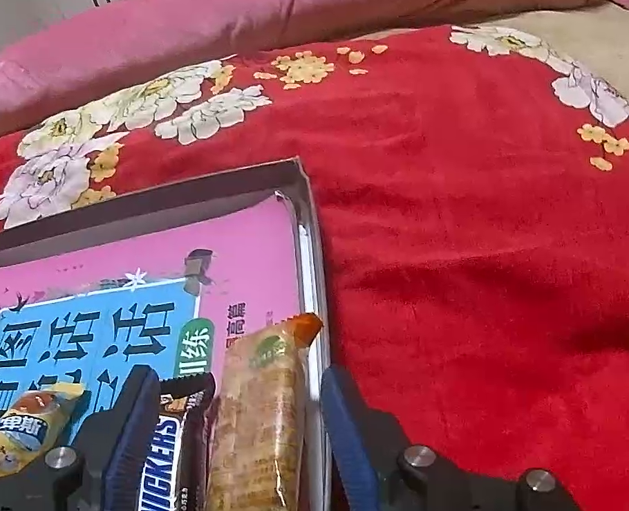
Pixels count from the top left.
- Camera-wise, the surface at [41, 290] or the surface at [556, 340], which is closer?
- the surface at [556, 340]
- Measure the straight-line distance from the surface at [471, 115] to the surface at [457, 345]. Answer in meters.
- roughly 0.192 m
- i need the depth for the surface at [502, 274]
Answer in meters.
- roughly 0.191 m
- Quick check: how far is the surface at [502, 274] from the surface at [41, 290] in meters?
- roughly 0.292 m
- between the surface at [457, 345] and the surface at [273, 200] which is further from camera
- the surface at [273, 200]
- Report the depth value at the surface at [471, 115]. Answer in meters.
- roughly 0.295 m
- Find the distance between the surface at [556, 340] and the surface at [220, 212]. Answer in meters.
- roughly 0.212 m
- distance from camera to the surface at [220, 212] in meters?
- roughly 0.271 m
